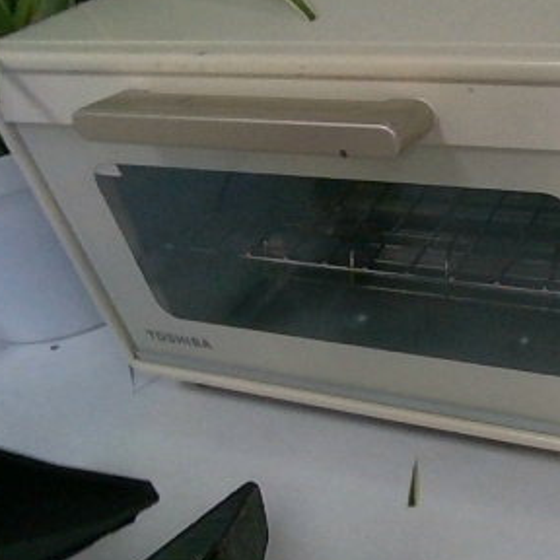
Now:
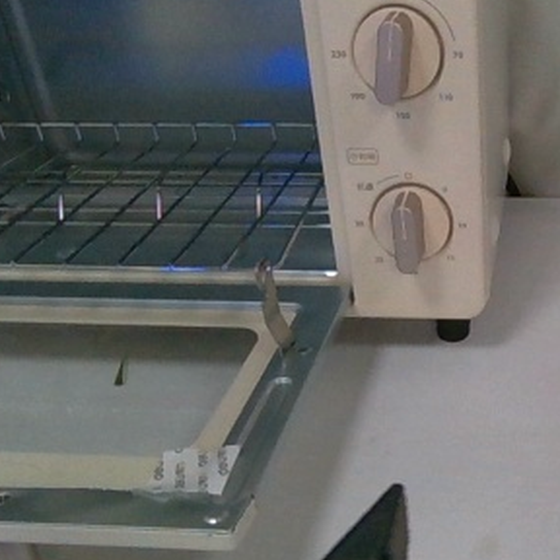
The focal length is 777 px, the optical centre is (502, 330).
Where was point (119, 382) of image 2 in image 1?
[411, 502]
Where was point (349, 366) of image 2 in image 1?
out of view
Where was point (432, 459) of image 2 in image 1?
out of view
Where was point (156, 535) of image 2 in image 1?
out of view
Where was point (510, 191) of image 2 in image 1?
out of view
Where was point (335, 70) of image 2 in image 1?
out of view
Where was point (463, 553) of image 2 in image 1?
out of view
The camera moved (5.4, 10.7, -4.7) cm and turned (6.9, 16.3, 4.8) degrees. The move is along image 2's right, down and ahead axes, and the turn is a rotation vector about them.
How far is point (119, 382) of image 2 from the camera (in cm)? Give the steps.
Same point in image 1: (411, 502)
Lens distortion: small
Without the rotation = (411, 502) rotated by (-6.9, -16.3, -4.8) degrees = (186, 640)
Shift in y = 640 - 382 = 258 px
Pixels from centre = 640 - 330 = 310 px
Depth = (focal length · move down - pixels from centre · move ahead) / shift = (777 · 10.7 - 310 · (-4.7)) / 258 = (8313.9 - (-1457)) / 258 = 9770.9 / 258 = 37.9 cm
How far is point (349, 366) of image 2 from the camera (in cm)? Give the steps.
Same point in image 1: out of view, so can't triangulate
Estimated depth ≈ 39.8 cm
